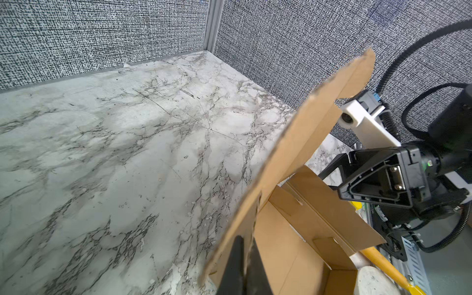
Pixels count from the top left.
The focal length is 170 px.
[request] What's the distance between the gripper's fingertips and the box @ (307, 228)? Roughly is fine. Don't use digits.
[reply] Twenty-five centimetres
